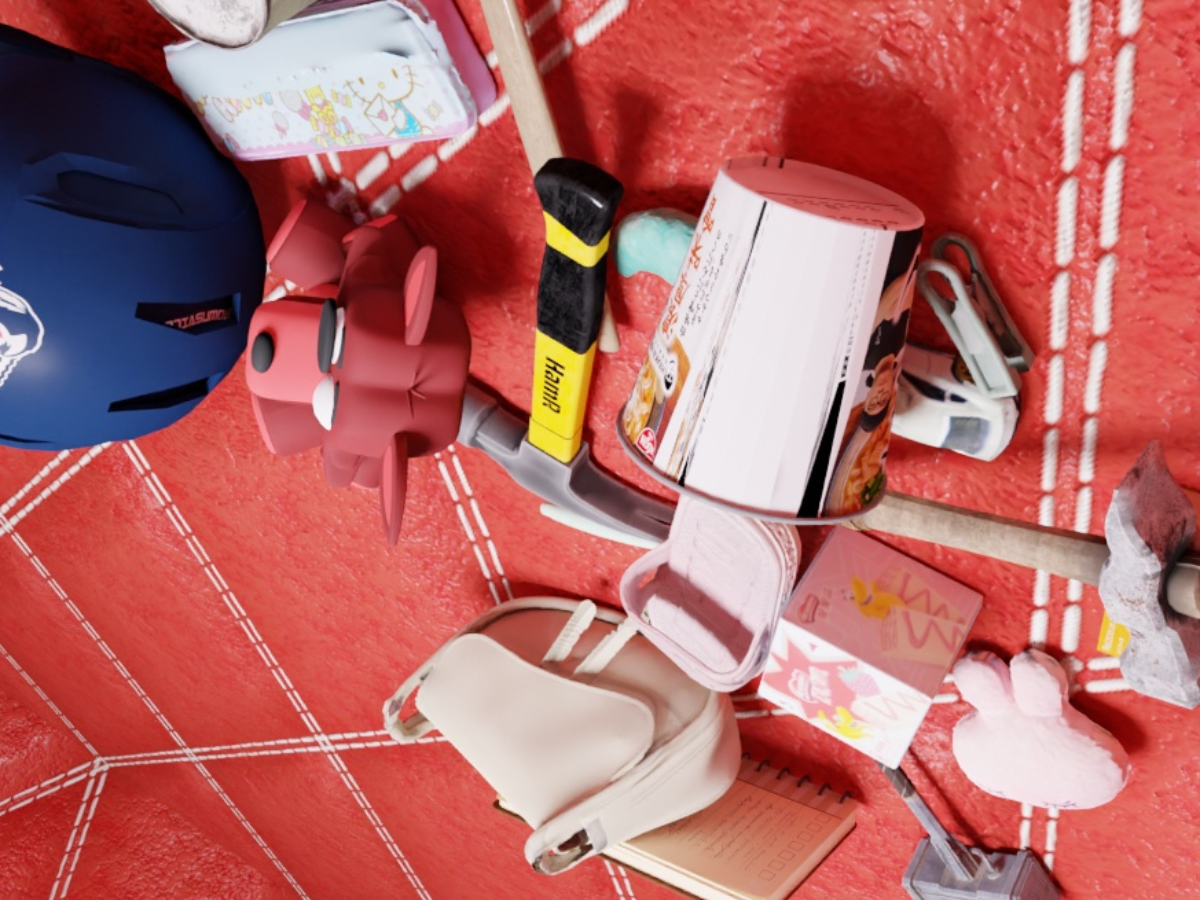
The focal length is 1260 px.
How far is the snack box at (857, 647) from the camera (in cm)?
72.5
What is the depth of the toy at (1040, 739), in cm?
73.3
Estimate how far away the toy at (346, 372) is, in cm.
69.7
